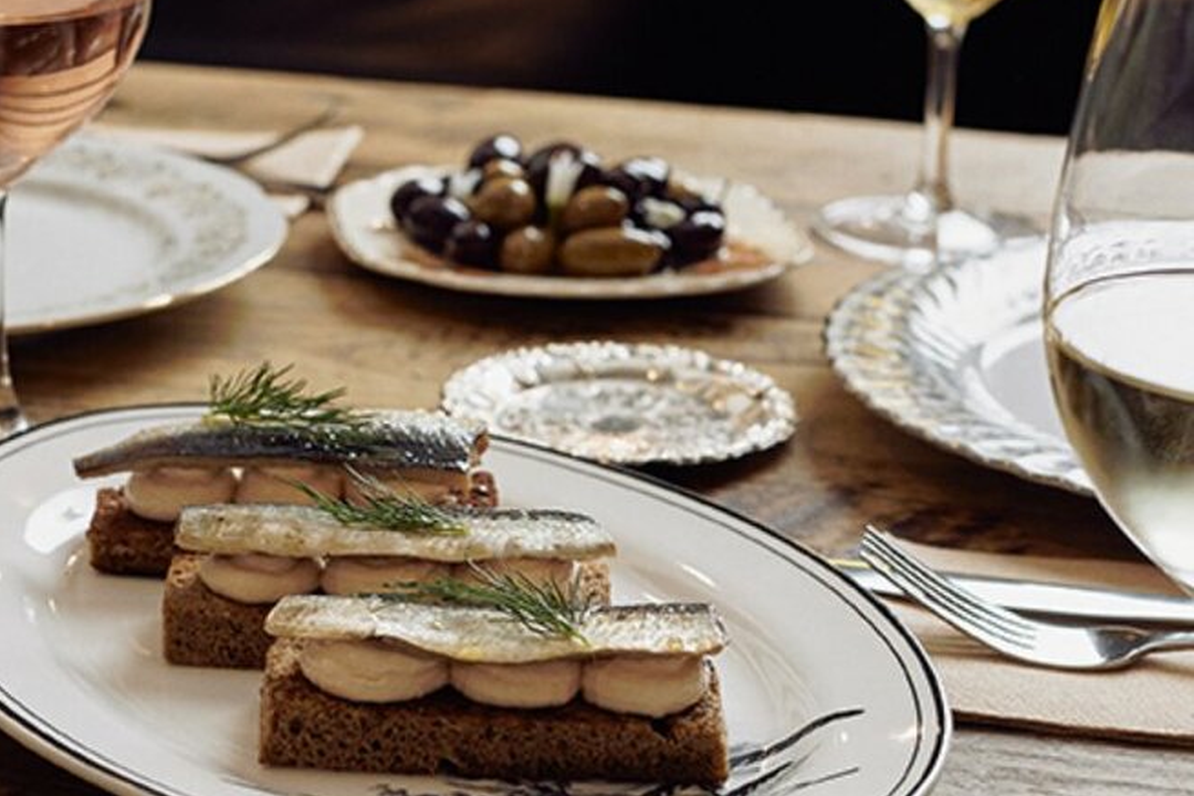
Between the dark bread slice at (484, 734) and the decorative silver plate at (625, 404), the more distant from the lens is the decorative silver plate.
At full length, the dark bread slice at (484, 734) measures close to 11.2 cm.
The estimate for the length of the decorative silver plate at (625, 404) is 10.7 cm.
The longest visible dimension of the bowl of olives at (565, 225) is 15.9 cm.
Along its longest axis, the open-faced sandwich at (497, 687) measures 10.9 cm.
